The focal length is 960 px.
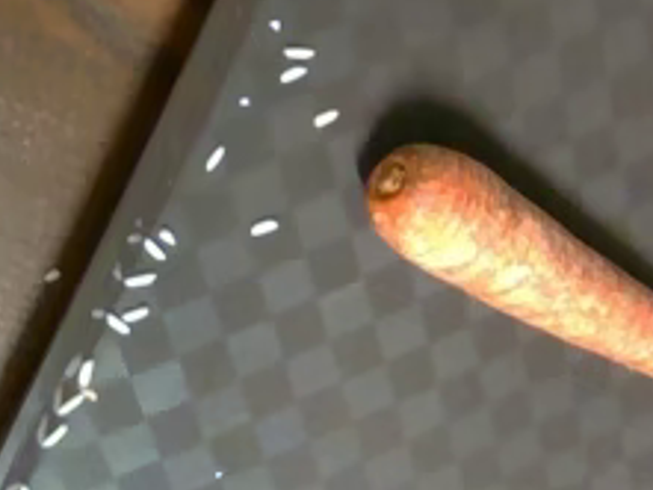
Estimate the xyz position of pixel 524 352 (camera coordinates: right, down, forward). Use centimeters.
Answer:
(5.0, 2.9, 27.4)

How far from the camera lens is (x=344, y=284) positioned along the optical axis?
24.4 cm

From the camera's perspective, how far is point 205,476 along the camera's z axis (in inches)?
9.56

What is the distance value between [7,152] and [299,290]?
79 millimetres

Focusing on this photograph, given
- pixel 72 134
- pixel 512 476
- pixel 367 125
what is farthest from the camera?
pixel 512 476

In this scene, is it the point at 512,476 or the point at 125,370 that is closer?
the point at 125,370

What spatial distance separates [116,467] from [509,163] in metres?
0.123

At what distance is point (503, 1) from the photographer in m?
0.242

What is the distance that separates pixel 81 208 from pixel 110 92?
0.088 ft

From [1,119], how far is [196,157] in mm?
45

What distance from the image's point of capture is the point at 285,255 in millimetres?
235

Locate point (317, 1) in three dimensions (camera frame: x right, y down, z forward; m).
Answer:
(-0.003, -0.055, 0.221)

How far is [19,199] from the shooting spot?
0.674 ft

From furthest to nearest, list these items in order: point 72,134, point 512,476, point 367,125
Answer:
point 512,476 → point 367,125 → point 72,134

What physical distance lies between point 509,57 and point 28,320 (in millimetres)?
131

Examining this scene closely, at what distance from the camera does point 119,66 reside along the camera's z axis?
0.680ft

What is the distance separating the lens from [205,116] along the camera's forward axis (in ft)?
0.709

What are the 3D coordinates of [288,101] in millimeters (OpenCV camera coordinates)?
(-10, -33, 224)

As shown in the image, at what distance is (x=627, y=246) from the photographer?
0.279m

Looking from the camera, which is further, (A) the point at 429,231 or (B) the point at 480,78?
(B) the point at 480,78

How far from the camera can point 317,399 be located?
9.86 inches

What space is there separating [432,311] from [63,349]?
0.315 ft
